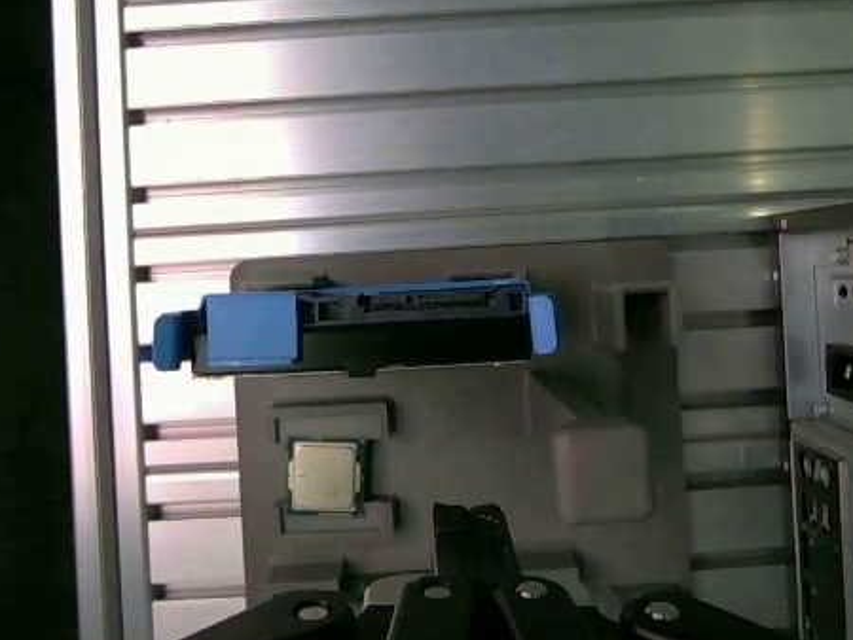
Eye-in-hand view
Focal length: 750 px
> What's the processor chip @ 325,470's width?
Roughly 3.4 cm
